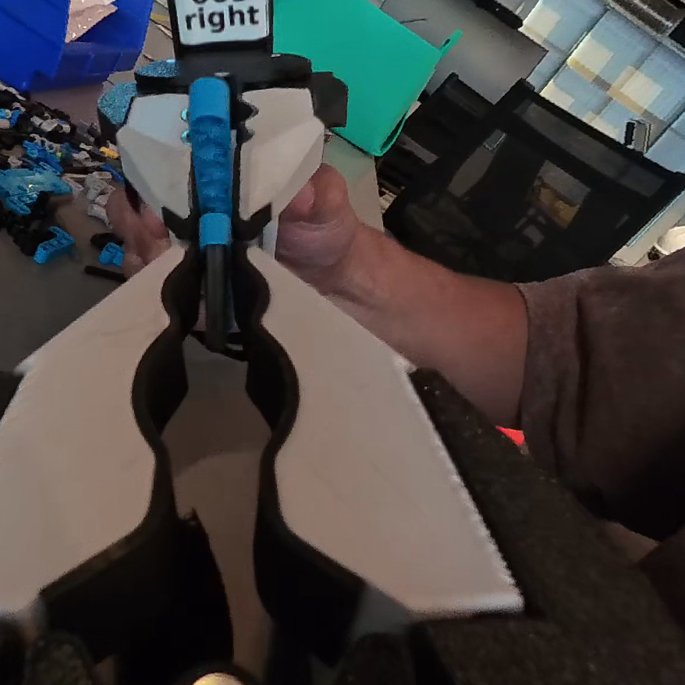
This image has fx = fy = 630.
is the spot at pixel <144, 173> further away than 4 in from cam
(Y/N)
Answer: Y
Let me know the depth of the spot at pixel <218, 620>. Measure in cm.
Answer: about 21.7 cm
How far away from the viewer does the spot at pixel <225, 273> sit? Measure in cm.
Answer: about 13.6 cm
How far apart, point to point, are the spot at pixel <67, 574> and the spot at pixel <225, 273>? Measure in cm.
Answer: about 8.4 cm
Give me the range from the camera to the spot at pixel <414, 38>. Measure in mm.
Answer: about 1362 mm
